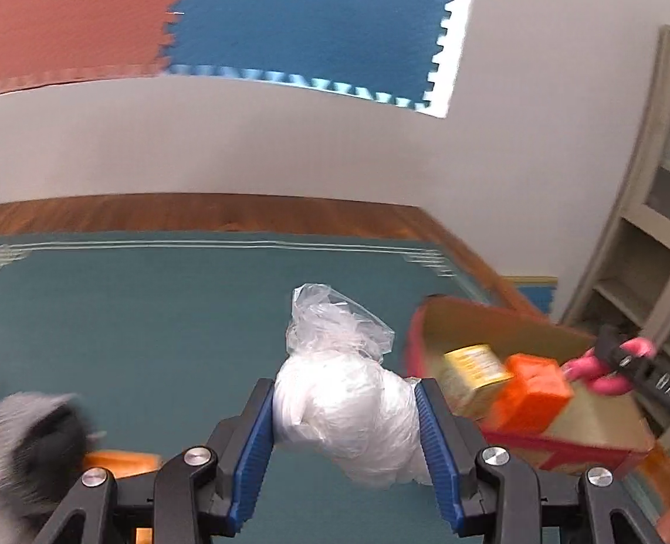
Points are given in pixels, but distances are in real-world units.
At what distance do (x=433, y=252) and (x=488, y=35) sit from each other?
0.554m

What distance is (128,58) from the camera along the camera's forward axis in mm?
500

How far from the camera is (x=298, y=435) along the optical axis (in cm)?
9.5

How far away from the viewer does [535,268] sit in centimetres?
111.7

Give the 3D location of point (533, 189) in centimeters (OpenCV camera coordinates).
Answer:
(57.8, -25.1, 92.9)

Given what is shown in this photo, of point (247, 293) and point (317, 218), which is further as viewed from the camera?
point (317, 218)

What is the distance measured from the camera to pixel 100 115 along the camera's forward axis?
20.57 inches

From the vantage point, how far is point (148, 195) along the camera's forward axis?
2.013 feet

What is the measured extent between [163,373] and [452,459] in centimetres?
27.5

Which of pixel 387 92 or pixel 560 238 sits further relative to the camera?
pixel 560 238

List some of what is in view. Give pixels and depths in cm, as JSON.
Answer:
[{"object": "yellow carton", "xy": [477, 368], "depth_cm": 27.9}, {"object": "orange cube", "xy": [535, 391], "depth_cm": 26.4}, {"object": "white crumpled plastic bag", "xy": [351, 418], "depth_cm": 9.6}, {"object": "orange block", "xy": [125, 462], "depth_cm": 15.4}]

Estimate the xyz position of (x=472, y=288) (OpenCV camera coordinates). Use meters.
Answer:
(0.209, 0.024, 0.522)

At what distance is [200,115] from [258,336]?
1.534 ft

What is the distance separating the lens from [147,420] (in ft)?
0.774

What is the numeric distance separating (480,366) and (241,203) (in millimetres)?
510

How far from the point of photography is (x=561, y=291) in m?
1.254

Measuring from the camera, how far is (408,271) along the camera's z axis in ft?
1.731

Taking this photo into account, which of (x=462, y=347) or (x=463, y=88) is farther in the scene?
(x=463, y=88)
